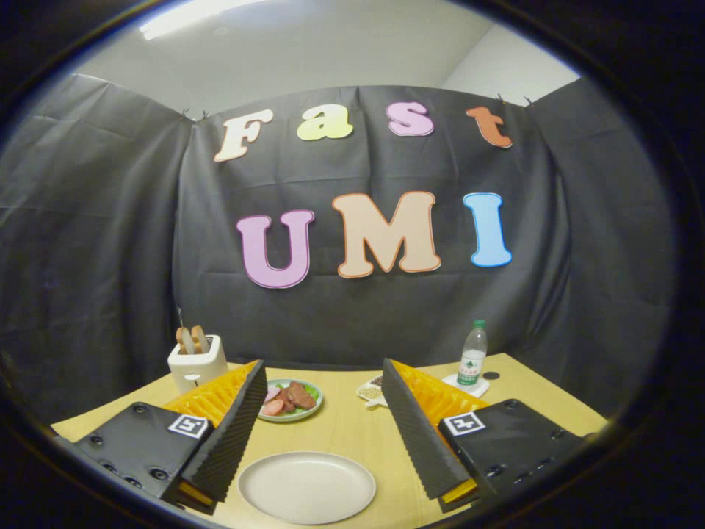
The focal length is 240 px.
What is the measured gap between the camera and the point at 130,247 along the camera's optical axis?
704mm

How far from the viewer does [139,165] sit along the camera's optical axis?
0.688m

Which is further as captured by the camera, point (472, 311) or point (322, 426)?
point (472, 311)

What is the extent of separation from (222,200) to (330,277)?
58.3 centimetres

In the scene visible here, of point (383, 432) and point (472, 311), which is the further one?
point (472, 311)

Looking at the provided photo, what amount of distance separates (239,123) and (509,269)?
135.7 cm

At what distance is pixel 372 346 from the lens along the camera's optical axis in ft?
2.660

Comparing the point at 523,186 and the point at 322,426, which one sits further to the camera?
the point at 523,186

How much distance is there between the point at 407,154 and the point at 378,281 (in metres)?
0.554

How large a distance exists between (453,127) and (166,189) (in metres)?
1.340

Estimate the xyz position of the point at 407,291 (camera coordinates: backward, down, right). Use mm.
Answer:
(-806, 103, 189)

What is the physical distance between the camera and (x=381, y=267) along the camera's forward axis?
0.812m

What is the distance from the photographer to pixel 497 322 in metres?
0.768

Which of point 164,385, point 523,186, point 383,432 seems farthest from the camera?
point 523,186

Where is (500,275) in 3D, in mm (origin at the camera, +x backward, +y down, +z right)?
(-777, 38, 554)

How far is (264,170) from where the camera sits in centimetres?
84.6

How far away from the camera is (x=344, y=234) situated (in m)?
0.823

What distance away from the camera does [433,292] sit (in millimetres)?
800

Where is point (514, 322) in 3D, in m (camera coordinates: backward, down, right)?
(-0.761, 0.248, 0.641)

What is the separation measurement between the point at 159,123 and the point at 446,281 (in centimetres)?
160.8

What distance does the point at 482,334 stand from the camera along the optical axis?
0.511m

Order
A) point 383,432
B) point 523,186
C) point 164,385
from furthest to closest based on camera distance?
point 523,186, point 164,385, point 383,432

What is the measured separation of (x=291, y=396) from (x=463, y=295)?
0.665 m
